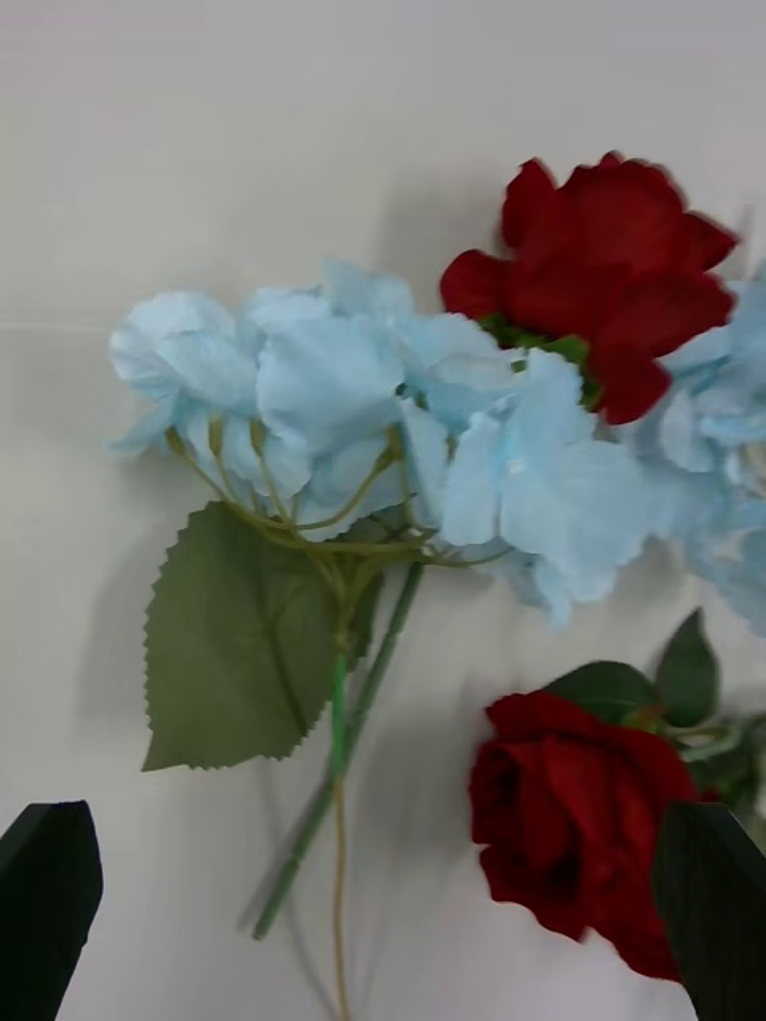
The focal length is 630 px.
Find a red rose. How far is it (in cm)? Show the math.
Location: (600, 289)
Edge pixels: (504, 203), (690, 340)
Size in the image = sqrt((690 - 504)^2 + (340 - 203)^2) = 231 px
Actual size: about 8.4 cm
Distance = focal length * actual size / size in the image = 630 * 8.4 / 231 = 22.9 cm
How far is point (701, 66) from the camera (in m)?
0.275
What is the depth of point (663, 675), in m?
0.310
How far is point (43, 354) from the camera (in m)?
0.193
